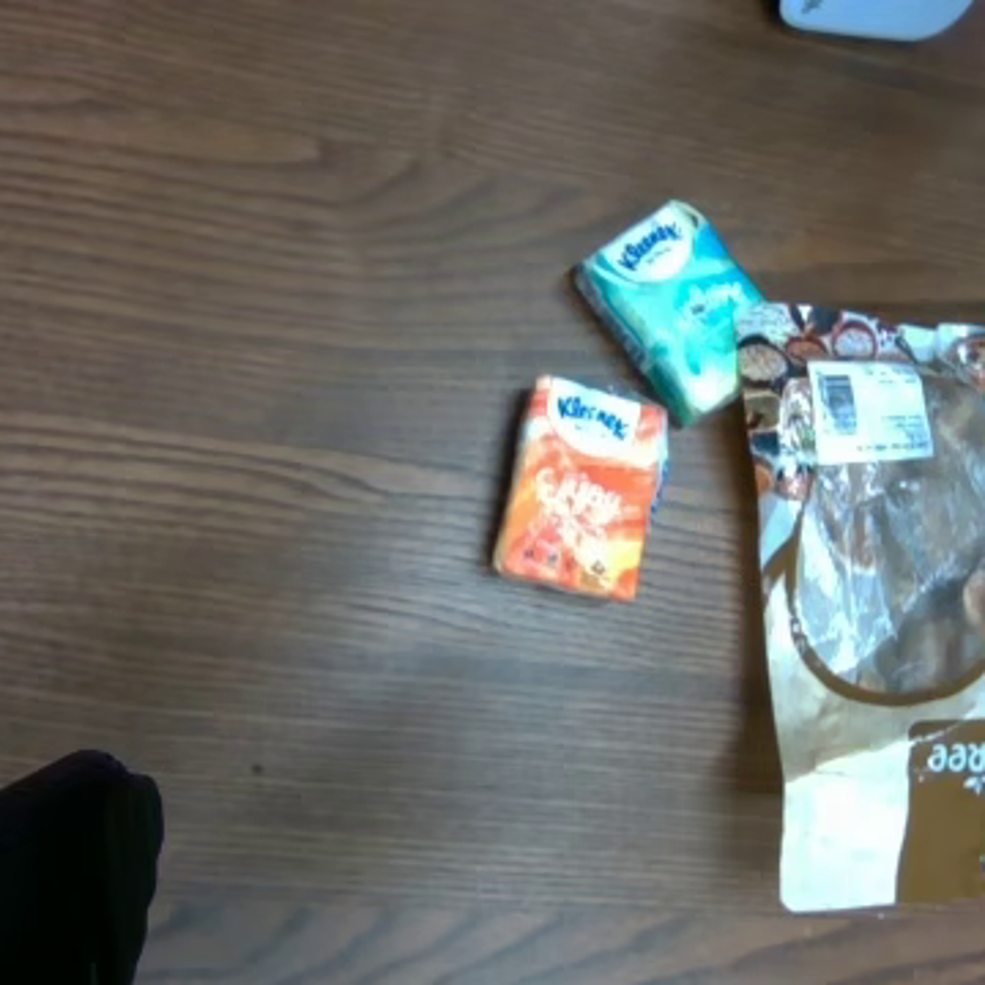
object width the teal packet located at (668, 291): 2.2 in
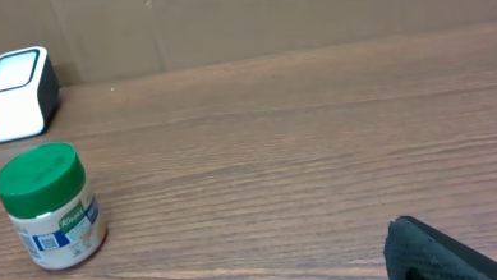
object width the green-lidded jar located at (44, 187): 2.4 in
